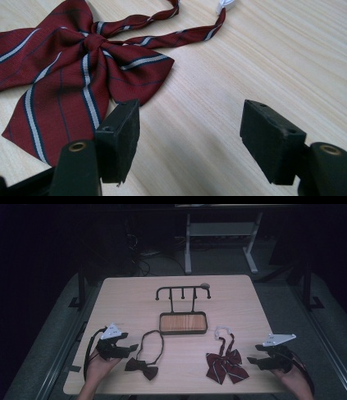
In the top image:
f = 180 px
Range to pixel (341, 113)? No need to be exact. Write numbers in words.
Five inches.
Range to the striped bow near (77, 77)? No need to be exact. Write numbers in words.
Five inches.
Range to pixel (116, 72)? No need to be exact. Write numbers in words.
Five inches.
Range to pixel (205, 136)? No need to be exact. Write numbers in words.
Five inches.
